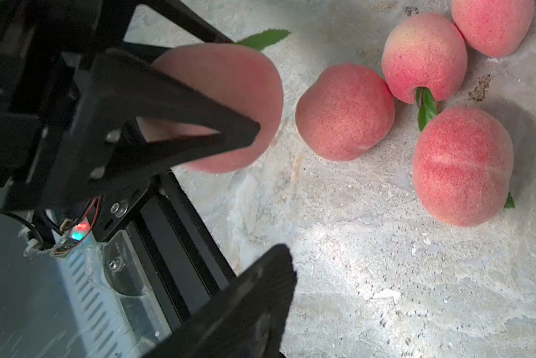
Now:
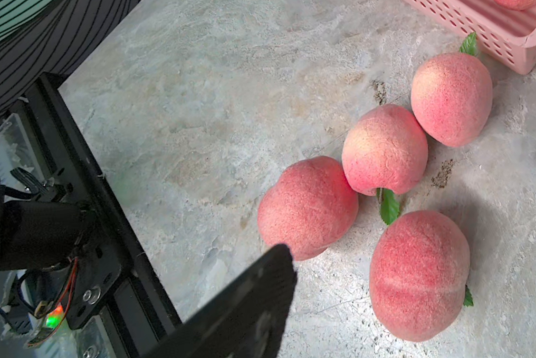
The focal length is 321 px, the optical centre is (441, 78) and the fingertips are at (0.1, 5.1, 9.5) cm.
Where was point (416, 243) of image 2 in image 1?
[465, 123]
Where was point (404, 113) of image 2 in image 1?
[445, 19]
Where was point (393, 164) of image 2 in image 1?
[437, 59]
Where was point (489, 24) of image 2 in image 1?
out of view
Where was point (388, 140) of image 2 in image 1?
[432, 35]
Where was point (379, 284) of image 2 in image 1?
[427, 163]
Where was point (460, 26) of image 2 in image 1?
out of view
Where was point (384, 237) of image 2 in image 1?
[429, 125]
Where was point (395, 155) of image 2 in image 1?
[439, 50]
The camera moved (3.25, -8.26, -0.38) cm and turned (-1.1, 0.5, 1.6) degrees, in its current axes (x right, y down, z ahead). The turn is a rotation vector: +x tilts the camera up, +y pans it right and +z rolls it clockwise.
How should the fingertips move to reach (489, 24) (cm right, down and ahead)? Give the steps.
Match in image 1: out of view, so can't triangulate
Estimated depth ≈ 25.5 cm
Right of the camera ≈ 3.8 cm
Down from the camera ≈ -4.0 cm
From the fingertips = (right, down, depth) - fingertips = (3.8, -4.0, 25.5) - (0.1, 5.1, 9.5) = (3.7, -9.1, 16.0) cm
Between the fingers? no
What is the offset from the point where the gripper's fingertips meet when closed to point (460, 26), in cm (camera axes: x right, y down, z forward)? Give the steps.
Match in image 1: out of view, so can't triangulate
Estimated depth ≈ 32.5 cm
Right of the camera ≈ 1.9 cm
Down from the camera ≈ -4.9 cm
From the fingertips = (right, down, depth) - fingertips = (1.9, -4.9, 32.5) - (0.1, 5.1, 9.5) = (1.8, -10.0, 23.0) cm
Between the fingers? no
